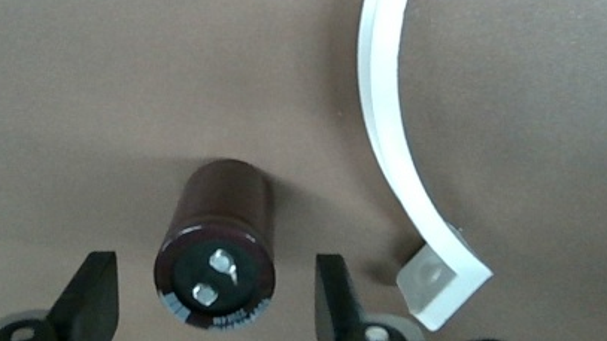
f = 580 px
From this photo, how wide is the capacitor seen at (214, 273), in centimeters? 2.7 centimeters
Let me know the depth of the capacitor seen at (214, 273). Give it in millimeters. 141 millimeters
